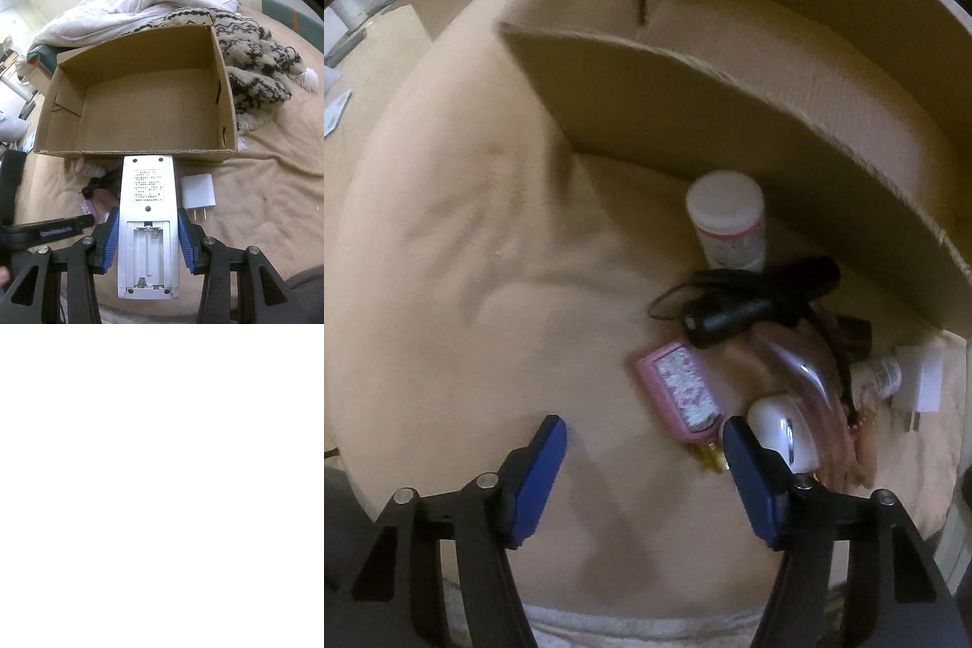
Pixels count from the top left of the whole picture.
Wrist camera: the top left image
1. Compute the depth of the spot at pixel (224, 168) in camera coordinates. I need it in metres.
0.206 metres
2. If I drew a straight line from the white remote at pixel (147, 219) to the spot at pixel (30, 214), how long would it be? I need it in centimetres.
33.4 centimetres
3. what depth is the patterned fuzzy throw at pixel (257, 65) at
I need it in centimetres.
19.2 centimetres
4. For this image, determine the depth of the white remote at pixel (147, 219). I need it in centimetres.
10.7 centimetres
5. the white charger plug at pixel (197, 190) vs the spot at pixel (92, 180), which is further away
the spot at pixel (92, 180)
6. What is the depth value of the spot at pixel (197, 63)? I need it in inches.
9.0 inches
